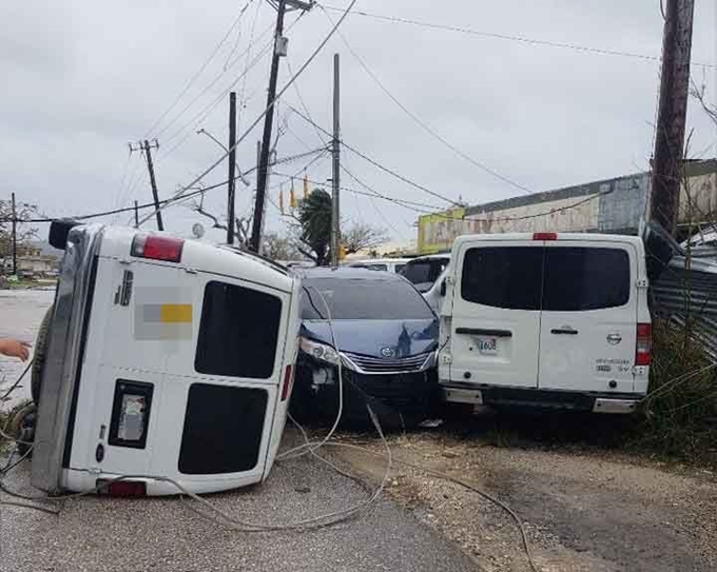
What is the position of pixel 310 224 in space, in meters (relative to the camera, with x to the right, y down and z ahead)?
(-3.07, -3.91, 48.03)

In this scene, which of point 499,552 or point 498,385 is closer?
point 499,552

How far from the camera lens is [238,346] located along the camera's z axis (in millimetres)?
4840

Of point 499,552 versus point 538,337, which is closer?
point 499,552

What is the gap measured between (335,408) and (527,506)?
7.92 ft

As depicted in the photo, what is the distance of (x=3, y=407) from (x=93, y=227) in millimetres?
3866

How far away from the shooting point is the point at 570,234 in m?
6.92

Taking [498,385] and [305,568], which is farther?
[498,385]

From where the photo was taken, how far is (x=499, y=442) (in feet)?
22.8

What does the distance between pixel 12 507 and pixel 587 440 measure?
5.03m

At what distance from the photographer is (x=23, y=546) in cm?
403

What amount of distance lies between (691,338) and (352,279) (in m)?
3.66

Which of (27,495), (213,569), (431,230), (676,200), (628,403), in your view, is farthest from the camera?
(431,230)

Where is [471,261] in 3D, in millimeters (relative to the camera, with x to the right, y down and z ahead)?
(1060, -227, 7020)

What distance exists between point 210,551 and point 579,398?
3.80m

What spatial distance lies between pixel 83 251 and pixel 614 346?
4.49 metres

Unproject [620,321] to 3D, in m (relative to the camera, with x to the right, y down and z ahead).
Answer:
(2.31, 0.32, 6.63)

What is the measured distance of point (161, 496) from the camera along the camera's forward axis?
477cm

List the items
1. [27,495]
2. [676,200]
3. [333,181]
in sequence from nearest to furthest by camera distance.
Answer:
1. [27,495]
2. [676,200]
3. [333,181]

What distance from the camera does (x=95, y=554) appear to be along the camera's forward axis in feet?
13.0

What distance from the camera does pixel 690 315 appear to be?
24.5 feet

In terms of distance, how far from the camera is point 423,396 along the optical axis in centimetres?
726

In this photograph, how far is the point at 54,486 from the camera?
4578mm
